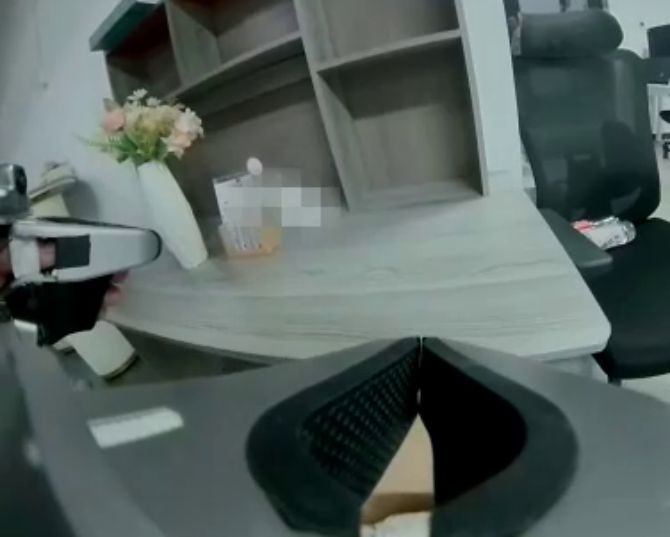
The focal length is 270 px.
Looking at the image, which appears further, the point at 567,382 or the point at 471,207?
the point at 471,207

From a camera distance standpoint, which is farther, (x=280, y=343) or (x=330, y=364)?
(x=280, y=343)

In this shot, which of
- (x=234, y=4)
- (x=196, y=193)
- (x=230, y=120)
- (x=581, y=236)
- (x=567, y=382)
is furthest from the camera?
(x=196, y=193)

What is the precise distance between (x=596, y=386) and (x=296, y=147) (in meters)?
0.66

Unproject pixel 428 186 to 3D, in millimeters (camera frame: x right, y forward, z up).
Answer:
(186, 509, 166)

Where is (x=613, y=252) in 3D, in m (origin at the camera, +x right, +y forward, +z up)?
(0.699, 0.456, 0.002)

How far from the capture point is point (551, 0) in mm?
1379

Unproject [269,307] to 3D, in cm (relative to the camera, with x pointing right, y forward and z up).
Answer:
(-7.9, 34.6, -4.8)

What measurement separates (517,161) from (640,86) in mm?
583

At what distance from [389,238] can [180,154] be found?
0.38 m

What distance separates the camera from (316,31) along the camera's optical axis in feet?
1.20

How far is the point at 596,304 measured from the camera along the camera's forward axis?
6.28 inches

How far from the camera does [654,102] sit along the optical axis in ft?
3.58

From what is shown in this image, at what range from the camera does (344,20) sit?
0.40 meters

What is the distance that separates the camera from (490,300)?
8.69 inches

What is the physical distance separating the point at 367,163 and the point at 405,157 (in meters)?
0.09

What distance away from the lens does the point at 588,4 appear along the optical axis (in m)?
1.06

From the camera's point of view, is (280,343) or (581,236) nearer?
(280,343)

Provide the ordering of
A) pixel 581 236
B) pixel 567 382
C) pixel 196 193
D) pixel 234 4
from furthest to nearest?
pixel 196 193 → pixel 234 4 → pixel 581 236 → pixel 567 382

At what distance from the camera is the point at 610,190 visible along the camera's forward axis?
0.49m

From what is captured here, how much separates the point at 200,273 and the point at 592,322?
22.12 inches

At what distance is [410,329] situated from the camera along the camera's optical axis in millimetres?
237

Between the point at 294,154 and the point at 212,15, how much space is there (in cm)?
41.0
